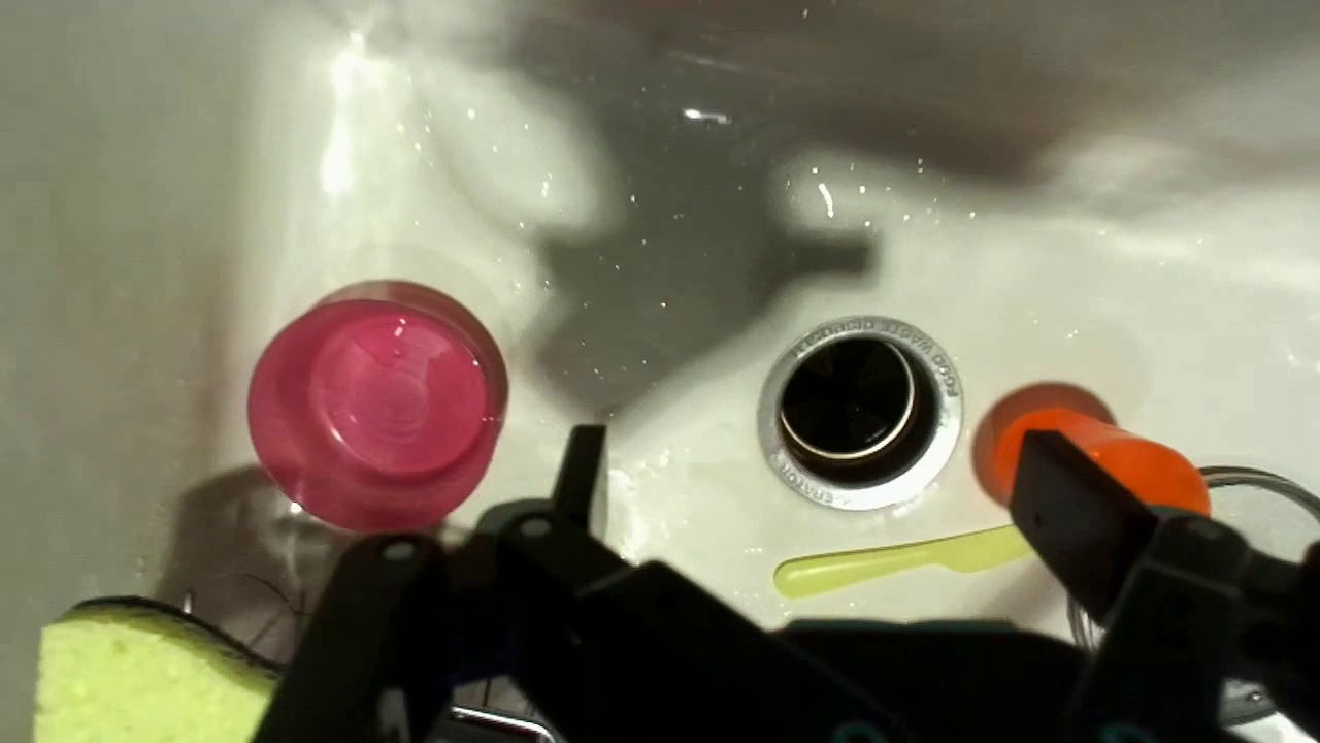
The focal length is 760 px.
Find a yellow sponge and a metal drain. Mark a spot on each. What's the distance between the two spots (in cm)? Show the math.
Yellow sponge: pixel (149, 679), depth ≈ 27.0 cm
Metal drain: pixel (859, 416), depth ≈ 43.4 cm
Gap across the image ≈ 30.7 cm
Depth gap = 43.4 - 27.0 = 16.4 cm
Straight-line distance = √(gap across the image² + depth gap²) = √(30.7² + 16.4²) = 34.8 cm
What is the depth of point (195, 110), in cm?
31.5
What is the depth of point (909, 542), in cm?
43.9
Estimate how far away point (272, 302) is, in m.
0.38
